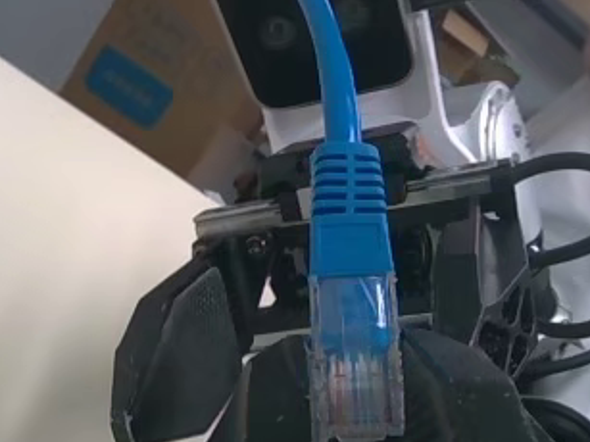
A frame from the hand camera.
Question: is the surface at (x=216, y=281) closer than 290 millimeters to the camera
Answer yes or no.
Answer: yes

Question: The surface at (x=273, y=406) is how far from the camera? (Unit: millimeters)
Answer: 78 millimeters

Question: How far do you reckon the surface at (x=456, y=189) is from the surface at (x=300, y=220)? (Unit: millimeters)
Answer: 40 millimeters

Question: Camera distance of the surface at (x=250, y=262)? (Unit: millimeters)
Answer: 175 millimeters

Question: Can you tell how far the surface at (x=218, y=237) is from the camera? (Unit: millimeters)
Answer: 173 millimeters

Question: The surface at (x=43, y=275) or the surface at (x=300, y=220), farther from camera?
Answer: the surface at (x=43, y=275)

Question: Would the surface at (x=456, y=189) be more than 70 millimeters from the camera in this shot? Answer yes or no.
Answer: yes

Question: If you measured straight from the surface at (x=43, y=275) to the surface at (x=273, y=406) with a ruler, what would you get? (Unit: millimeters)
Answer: 362 millimeters

